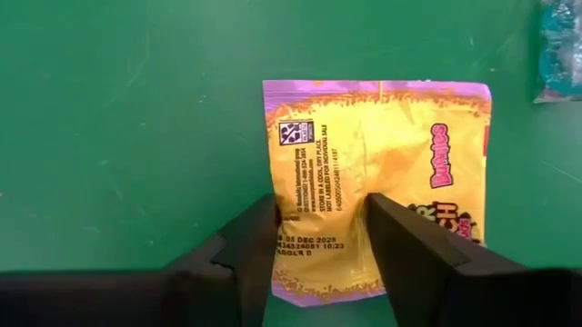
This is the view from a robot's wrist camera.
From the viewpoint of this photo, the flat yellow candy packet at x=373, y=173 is 104 mm away.
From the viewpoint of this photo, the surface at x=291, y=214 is 102 mm away.
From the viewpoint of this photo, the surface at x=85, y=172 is 96 mm away.
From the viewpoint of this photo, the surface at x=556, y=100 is 115 mm away.
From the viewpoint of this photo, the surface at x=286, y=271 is 102 mm away.
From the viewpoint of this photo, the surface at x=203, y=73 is 102 mm away.
